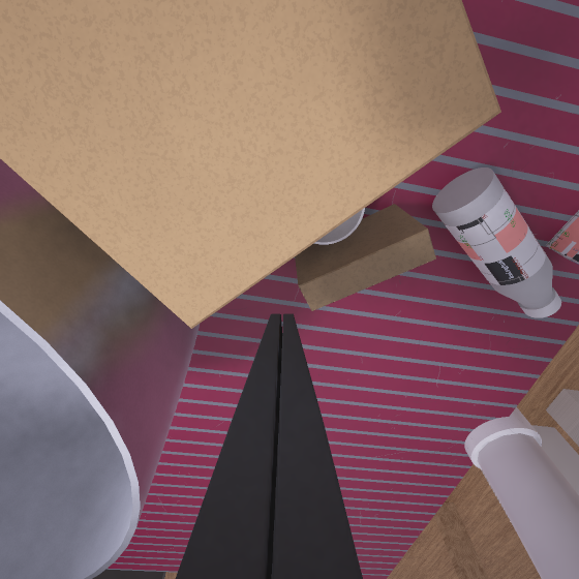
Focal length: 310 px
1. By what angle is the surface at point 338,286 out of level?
0 deg
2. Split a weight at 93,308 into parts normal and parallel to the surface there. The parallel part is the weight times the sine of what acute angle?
90 deg
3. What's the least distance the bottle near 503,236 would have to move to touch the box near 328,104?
0.106 m
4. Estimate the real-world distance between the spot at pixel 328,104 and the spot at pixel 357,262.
0.167 m
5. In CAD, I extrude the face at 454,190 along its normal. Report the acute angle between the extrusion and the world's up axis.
90 deg
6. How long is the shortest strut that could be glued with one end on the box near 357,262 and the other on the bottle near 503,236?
0.022 m
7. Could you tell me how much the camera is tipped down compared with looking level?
61 deg
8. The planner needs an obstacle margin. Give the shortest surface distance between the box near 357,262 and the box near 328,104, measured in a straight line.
0.069 m
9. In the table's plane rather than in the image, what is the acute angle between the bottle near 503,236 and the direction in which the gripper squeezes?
47 deg
